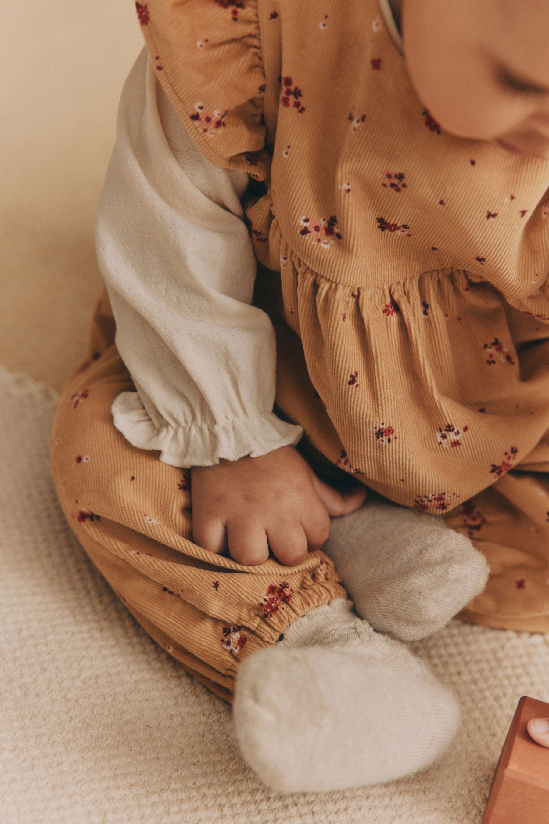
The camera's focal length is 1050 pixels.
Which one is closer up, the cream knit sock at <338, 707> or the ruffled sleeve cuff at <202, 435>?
cream knit sock

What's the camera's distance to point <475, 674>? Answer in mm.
492

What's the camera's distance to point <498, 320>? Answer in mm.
493

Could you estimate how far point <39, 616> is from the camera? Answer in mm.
504

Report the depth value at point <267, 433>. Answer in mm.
498

